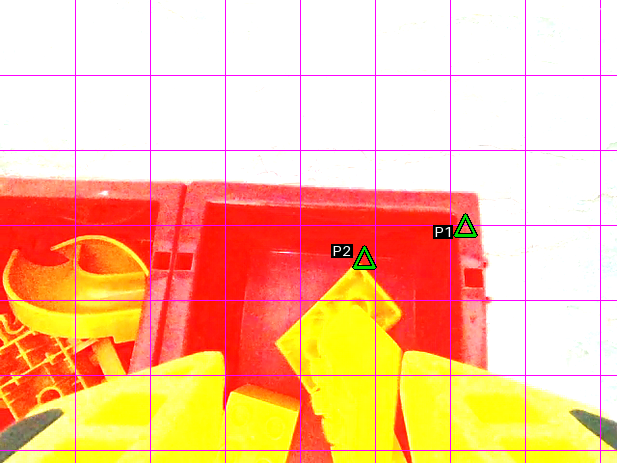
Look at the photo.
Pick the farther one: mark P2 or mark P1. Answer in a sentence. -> Of the pair mark P2 and mark P1, the one farther out is mark P2.
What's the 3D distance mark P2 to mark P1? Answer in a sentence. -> The distance of mark P2 from mark P1 is about 0.079 m.
